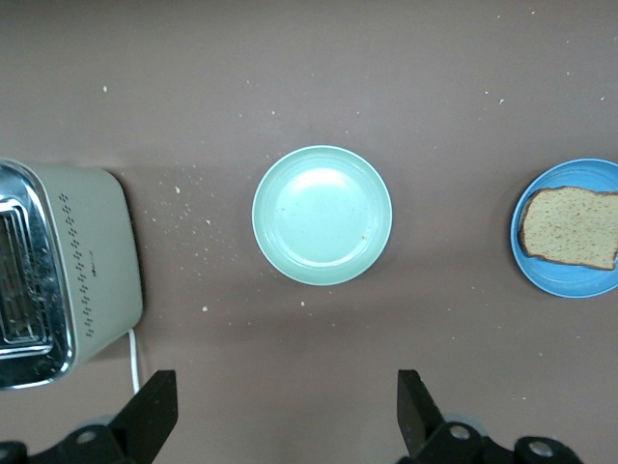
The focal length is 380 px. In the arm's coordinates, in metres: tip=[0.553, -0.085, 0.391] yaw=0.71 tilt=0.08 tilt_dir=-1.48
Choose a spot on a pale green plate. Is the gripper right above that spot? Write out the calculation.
Pale green plate: pixel (323, 210)
Spot straight below the gripper: (317, 238)
Error right in the picture ≈ 0.009 m
Error up in the picture ≈ 0.041 m
Picture right, in the arm's axes = (cos(yaw), sin(yaw)) = (cos(0.71), sin(0.71)) = (0.758, 0.652)
Picture up, in the arm's axes = (-sin(yaw), cos(yaw)) = (-0.652, 0.758)
Move = error right × picture right + error up × picture up = 0.009 × (0.758, 0.652) + 0.041 × (-0.652, 0.758) = (-0.020, 0.037) m
New position = tip + move = (0.553, -0.085) + (-0.020, 0.037) = (0.533, -0.048) m
Length of the move = √((-0.020)² + 0.037²) = 0.042 m
Lined up (within 0.02 m)? 0.042 ≥ 0.02, so no
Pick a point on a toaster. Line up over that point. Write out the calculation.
Toaster: pixel (70, 270)
Spot straight below the gripper: (317, 238)
Error right in the picture ≈ -0.262 m
Error up in the picture ≈ -0.004 m
Picture right, in the arm's axes = (cos(yaw), sin(yaw)) = (cos(0.71), sin(0.71)) = (0.758, 0.652)
Picture up, in the arm's axes = (-sin(yaw), cos(yaw)) = (-0.652, 0.758)
Move = error right × picture right + error up × picture up = -0.262 × (0.758, 0.652) + (-0.004) × (-0.652, 0.758) = (-0.196, -0.174) m
New position = tip + move = (0.553, -0.085) + (-0.196, -0.174) = (0.357, -0.259) m
Length of the move = √((-0.196)² + (-0.174)²) = 0.262 m
Lined up already (within 0.02 m)? 0.262 ≥ 0.02, so no
